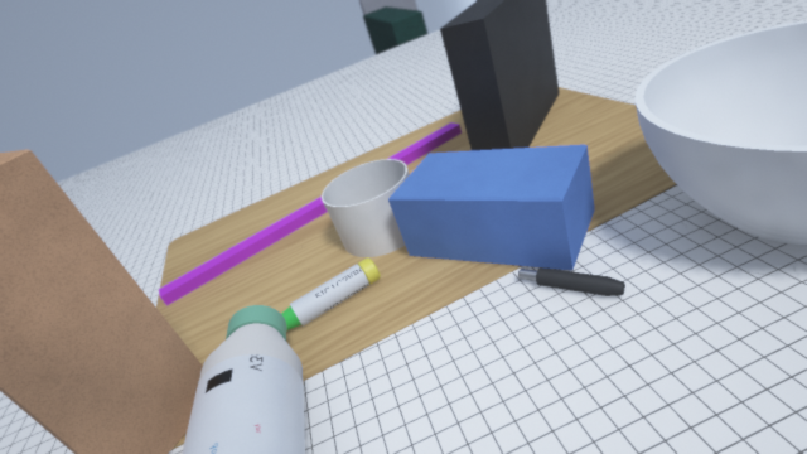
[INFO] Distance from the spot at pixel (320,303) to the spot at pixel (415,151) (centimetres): 19.6
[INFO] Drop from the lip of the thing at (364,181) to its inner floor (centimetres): 3.8
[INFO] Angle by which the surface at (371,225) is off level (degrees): 90
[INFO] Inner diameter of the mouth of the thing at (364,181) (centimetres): 6.0
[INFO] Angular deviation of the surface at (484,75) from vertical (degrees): 0
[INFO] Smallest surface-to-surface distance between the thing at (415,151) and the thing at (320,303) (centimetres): 10.6
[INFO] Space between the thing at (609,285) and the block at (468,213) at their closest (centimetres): 0.5
